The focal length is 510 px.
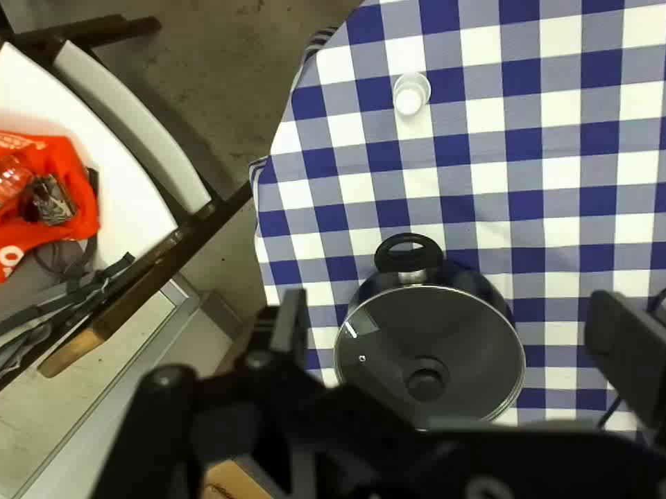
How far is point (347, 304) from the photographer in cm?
81.4

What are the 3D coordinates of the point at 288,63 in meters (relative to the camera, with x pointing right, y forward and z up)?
(-0.134, 1.541, 0.562)

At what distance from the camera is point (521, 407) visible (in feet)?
2.705

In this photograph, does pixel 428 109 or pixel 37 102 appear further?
pixel 37 102

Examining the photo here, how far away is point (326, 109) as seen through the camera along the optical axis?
2.247 ft

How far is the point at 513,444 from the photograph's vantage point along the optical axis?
9.2cm

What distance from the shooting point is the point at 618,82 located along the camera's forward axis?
0.593 m

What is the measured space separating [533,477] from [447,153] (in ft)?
2.053

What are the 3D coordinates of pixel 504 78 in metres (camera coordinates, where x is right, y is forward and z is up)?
(0.211, 0.619, 0.210)

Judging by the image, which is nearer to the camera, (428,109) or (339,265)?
(428,109)

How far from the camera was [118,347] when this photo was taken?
2297mm

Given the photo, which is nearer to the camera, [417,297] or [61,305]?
[417,297]

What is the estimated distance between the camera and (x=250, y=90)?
1603 millimetres

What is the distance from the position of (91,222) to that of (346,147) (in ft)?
2.283

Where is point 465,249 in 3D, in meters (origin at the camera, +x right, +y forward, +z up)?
(0.190, 0.726, 0.001)

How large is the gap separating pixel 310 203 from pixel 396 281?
0.173 metres

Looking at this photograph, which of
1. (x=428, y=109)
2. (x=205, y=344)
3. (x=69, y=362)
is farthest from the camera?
(x=205, y=344)

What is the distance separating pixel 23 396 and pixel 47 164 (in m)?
2.057

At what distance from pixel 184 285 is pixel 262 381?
2.011 metres

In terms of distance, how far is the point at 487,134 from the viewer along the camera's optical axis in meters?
0.652

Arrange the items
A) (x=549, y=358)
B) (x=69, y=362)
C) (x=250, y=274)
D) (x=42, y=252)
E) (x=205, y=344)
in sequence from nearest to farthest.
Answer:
(x=549, y=358) < (x=69, y=362) < (x=42, y=252) < (x=205, y=344) < (x=250, y=274)

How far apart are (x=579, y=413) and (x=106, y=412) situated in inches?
49.27

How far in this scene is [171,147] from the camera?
3.764 ft
